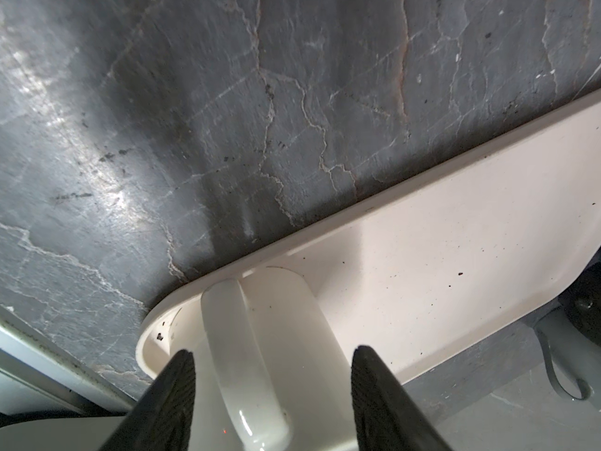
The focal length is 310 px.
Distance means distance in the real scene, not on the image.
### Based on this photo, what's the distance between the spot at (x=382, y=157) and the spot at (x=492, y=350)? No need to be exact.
470 millimetres

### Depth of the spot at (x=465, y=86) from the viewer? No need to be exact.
146 millimetres

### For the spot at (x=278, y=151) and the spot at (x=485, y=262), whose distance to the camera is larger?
the spot at (x=485, y=262)

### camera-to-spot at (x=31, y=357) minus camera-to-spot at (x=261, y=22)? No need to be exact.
47 millimetres

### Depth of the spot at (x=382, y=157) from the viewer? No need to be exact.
152 millimetres

